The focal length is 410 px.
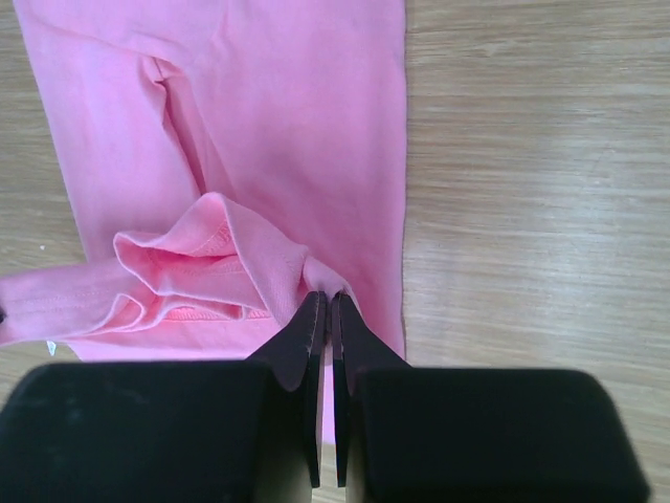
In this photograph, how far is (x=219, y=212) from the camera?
170 mm

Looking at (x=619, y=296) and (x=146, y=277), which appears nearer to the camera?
(x=146, y=277)

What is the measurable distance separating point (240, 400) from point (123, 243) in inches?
6.83

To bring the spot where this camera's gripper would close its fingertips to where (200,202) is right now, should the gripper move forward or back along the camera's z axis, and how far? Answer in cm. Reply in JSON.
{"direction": "forward", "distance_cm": 2.0}

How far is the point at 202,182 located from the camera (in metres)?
0.25

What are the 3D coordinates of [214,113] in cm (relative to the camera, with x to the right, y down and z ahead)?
(-7.0, -7.8, 23.3)

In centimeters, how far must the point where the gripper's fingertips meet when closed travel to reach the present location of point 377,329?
10.5

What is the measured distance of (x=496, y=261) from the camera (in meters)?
0.22

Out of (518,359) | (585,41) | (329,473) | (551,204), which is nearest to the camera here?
(585,41)

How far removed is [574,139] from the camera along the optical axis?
19.0 cm

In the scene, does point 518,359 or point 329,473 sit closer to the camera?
point 518,359

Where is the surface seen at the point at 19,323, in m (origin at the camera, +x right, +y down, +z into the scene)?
(-0.165, 0.038, 0.211)

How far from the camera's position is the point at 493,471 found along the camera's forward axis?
0.096ft

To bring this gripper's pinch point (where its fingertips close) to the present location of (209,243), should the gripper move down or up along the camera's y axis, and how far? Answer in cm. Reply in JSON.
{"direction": "up", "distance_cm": 2.1}

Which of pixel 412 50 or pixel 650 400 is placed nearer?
pixel 412 50

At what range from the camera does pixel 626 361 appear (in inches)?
8.48

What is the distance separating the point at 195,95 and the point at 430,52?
13.2cm

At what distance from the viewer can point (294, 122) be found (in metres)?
0.22

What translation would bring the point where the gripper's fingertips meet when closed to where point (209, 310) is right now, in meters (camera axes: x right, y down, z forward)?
(-0.054, 0.009, 0.034)

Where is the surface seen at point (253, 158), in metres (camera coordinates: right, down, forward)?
(-0.047, -0.053, 0.234)

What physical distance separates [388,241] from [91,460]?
0.21m

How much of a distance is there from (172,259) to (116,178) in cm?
11.5

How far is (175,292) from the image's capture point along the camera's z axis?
0.17 m

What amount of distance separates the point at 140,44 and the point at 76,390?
0.831 ft

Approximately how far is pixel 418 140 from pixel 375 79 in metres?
0.04

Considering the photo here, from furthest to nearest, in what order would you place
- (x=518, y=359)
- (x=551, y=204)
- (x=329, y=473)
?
(x=329, y=473), (x=518, y=359), (x=551, y=204)

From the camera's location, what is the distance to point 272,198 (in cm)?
23.8
